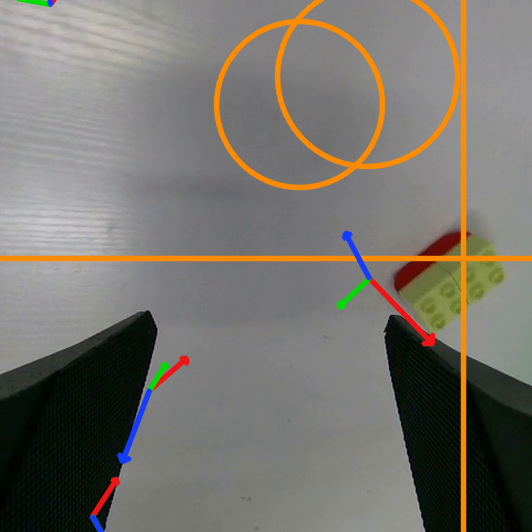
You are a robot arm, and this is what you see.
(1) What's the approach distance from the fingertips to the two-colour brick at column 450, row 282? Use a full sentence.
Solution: The forward distance from the fingertips along the gripper's pointing direction to the two-colour brick at column 450, row 282 is 88 mm.
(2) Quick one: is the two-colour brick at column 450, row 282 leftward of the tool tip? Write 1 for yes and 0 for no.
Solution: 0
